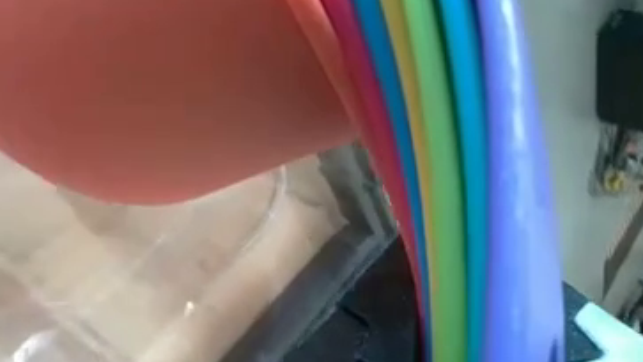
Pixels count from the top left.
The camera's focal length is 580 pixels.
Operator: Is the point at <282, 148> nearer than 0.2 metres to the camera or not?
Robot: Yes.
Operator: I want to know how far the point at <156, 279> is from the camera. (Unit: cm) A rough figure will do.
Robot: About 23 centimetres.
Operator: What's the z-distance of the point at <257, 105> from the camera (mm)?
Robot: About 77 millimetres.
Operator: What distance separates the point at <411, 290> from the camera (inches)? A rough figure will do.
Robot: About 3 inches.
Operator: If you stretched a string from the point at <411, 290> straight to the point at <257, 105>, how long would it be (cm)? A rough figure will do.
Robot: About 3 centimetres.
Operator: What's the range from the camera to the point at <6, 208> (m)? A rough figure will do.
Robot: About 0.19 metres.
